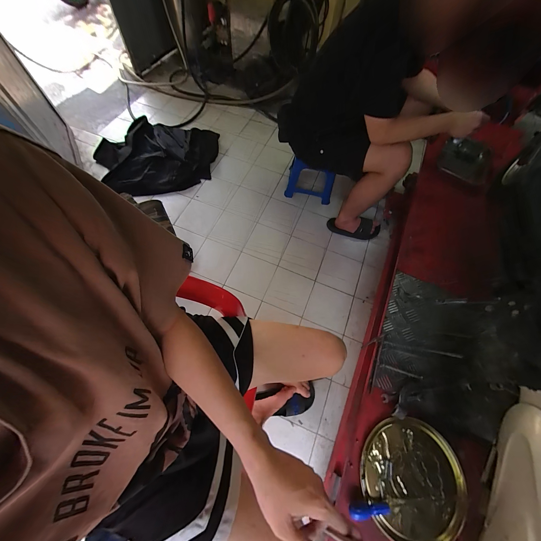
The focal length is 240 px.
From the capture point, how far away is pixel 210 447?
0.429 m

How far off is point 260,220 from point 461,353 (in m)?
1.008

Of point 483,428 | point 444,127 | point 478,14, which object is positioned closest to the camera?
point 483,428

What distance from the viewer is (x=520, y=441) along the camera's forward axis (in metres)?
0.410

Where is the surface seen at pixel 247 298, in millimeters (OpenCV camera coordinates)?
(-108, 132, 1103)

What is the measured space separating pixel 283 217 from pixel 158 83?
143.4 cm

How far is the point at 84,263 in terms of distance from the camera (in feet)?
0.671

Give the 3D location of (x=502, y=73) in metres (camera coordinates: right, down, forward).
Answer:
(1.145, -0.970, 1.170)

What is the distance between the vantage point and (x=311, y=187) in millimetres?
1367

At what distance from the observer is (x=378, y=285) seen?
3.900 ft

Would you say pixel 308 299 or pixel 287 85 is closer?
pixel 308 299

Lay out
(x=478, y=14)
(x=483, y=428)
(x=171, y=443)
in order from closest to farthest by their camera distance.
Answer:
(x=171, y=443) → (x=483, y=428) → (x=478, y=14)

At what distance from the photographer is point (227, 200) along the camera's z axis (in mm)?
1368

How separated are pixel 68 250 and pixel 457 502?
94.8 centimetres

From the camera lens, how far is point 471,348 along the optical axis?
2.410 ft

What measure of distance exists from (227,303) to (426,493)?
683 mm

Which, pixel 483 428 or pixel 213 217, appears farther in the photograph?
pixel 213 217

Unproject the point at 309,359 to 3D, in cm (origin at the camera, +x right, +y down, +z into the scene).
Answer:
(8.4, 19.1, 51.1)

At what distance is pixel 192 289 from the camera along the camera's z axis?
52.5 cm

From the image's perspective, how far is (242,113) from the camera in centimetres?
171.0

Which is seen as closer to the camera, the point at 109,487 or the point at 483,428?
the point at 109,487

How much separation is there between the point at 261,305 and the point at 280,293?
4.36 inches

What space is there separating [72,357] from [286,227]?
1.158 m
